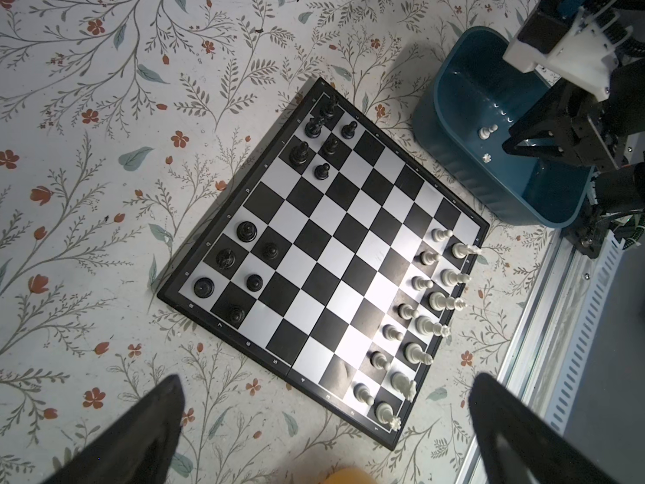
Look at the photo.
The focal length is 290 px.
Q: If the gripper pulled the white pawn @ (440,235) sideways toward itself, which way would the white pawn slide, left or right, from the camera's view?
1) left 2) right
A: 1)
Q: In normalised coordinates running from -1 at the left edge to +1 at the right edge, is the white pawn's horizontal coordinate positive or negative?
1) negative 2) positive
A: 2)
